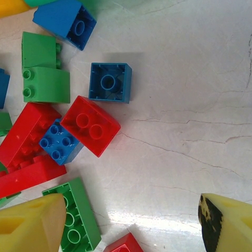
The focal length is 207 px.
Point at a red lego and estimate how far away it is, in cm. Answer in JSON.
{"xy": [89, 125], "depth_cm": 18.1}
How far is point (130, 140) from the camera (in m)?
0.192
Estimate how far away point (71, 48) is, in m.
0.207
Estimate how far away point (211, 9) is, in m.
0.172
